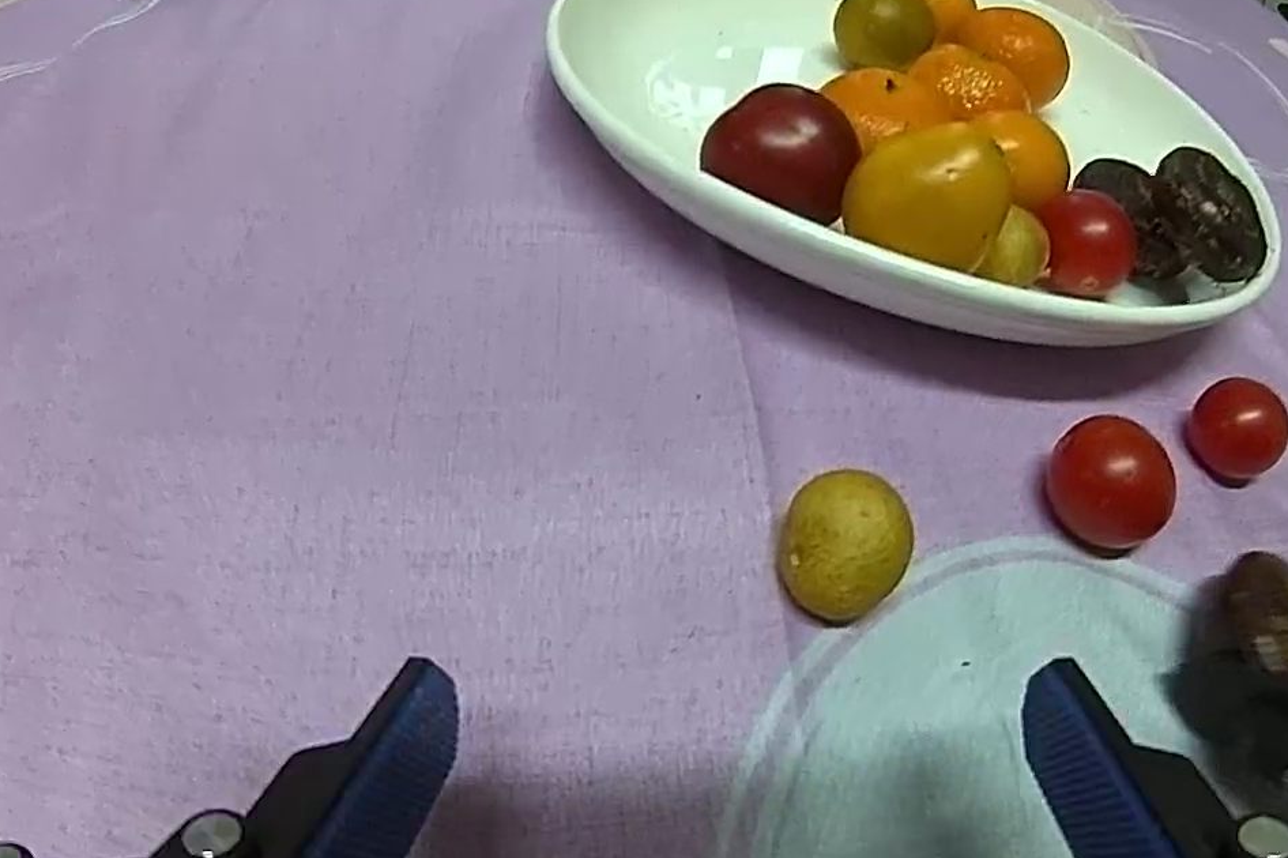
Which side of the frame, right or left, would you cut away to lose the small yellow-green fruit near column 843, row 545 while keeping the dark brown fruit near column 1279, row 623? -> Left.
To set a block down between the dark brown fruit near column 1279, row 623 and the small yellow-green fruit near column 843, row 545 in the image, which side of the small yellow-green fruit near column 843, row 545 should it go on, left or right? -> Right.
